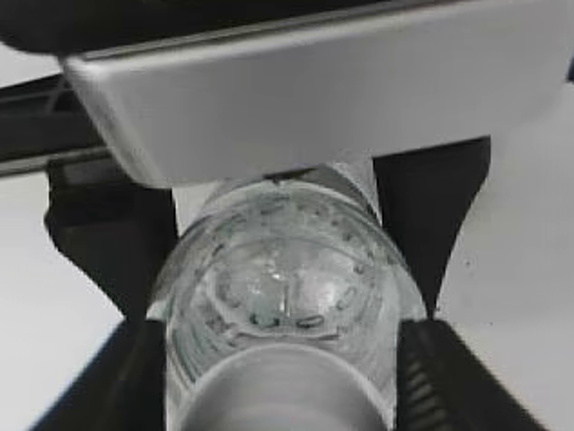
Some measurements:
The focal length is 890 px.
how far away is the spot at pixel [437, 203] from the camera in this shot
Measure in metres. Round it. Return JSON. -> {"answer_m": 0.20}
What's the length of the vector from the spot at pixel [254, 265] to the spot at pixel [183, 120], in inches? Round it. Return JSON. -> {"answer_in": 2}
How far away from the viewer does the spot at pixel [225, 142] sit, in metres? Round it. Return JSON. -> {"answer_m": 0.12}
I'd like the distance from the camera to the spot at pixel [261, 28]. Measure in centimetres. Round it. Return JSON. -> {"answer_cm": 11}
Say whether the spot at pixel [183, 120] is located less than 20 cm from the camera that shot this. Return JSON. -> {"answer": true}
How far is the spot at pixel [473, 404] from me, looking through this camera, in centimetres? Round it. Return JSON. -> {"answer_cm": 9}
